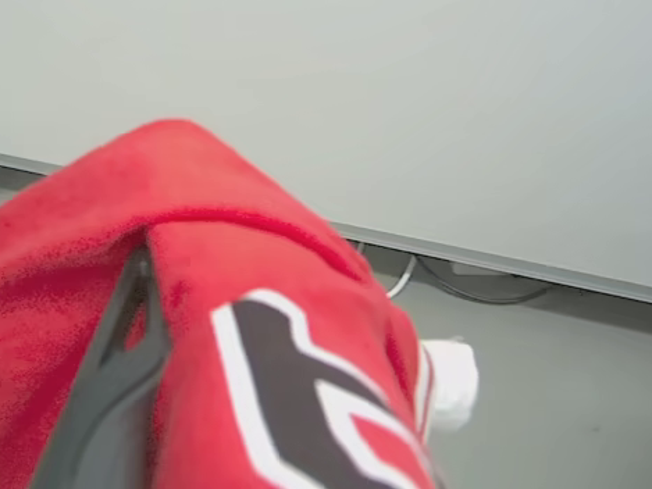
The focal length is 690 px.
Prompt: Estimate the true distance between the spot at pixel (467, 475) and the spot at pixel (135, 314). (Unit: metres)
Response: The distance is about 0.622 m.

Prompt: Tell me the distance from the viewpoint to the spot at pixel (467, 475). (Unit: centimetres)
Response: It's about 64.7 cm away.

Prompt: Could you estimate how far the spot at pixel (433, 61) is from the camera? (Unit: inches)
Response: It's 25.3 in away.

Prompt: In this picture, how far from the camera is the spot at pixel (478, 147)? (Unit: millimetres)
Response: It's 687 mm away.

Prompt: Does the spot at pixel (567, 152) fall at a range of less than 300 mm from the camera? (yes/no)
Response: no

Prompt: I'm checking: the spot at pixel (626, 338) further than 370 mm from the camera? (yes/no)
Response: yes

